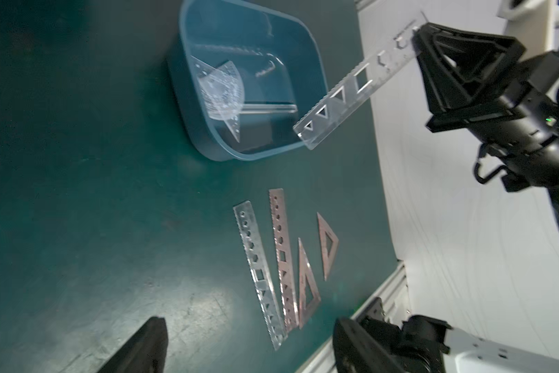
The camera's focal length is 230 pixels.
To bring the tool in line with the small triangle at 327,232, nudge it right.
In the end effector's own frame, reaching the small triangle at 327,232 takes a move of 14.6 cm to the right, 16.3 cm down and 31.2 cm forward.
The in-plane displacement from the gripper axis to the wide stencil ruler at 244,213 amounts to 1.0 cm to the left and 7.1 cm down.
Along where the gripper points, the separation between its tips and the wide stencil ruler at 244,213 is 21.8 cm.
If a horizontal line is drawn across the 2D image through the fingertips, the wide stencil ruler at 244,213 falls above it.
